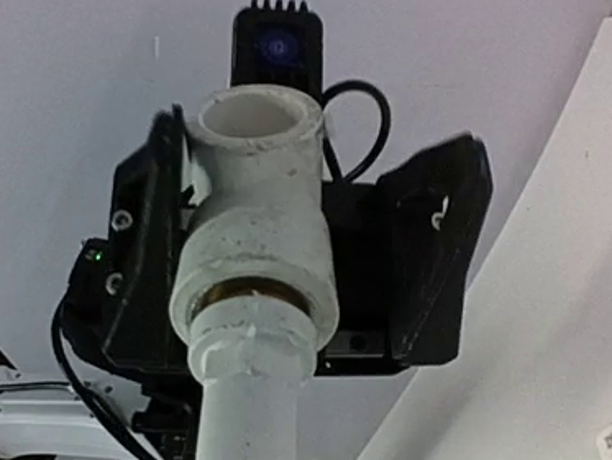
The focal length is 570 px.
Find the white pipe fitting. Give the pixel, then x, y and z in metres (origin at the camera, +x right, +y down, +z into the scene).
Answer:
(251,265), at (-0.011, 0.007, 0.117)

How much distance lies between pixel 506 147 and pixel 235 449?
647 mm

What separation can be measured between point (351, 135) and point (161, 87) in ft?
0.727

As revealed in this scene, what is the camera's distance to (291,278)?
0.389 ft

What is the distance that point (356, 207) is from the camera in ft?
0.668

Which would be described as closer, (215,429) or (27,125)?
(215,429)

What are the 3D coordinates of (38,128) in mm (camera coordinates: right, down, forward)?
(-305, -121, 596)

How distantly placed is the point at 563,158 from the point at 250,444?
1.987ft

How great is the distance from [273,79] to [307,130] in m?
0.071

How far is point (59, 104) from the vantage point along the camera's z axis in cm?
59.4

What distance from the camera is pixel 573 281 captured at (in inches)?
19.33

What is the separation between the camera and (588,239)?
499 mm

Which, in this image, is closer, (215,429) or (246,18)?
(215,429)

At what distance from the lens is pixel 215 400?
9.9cm

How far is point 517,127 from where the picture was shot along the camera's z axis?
0.663 metres

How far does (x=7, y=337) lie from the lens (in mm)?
636

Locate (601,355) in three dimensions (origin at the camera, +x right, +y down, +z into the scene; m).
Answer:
(0.242, 0.097, 0.411)

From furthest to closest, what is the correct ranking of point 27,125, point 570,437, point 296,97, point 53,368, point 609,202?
point 53,368 → point 27,125 → point 609,202 → point 570,437 → point 296,97
